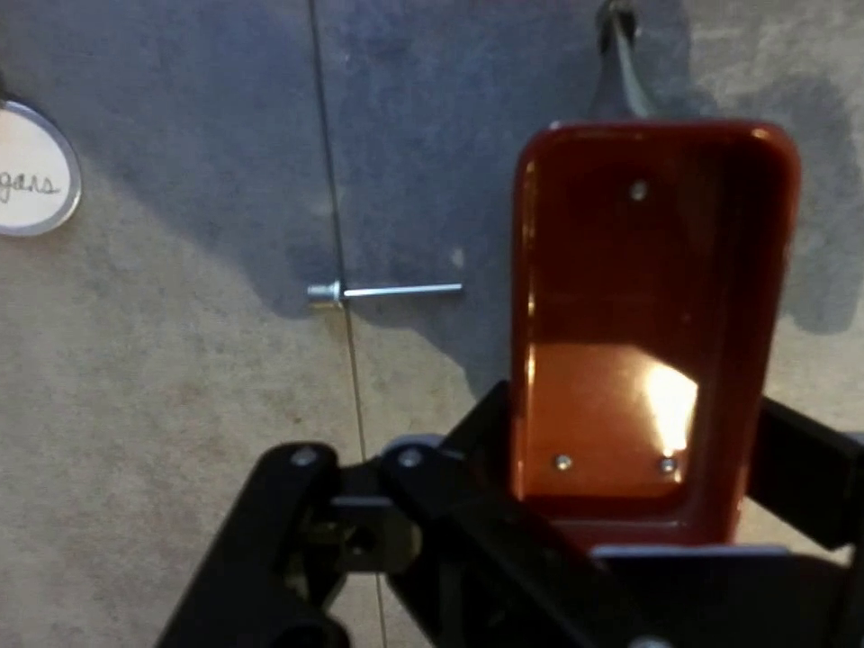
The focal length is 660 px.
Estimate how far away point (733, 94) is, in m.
0.15
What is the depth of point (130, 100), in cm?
15.5
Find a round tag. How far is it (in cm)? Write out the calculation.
Position in the image: (4, 167)
Edge pixels: (5, 102), (5, 234)
Size in the image = 234 - 102 = 132 px
True size ≈ 3.2 cm
Distance = focal length * true size / size in the image = 660 * 3.2 / 132 = 16.0 cm
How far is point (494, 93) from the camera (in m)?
0.15
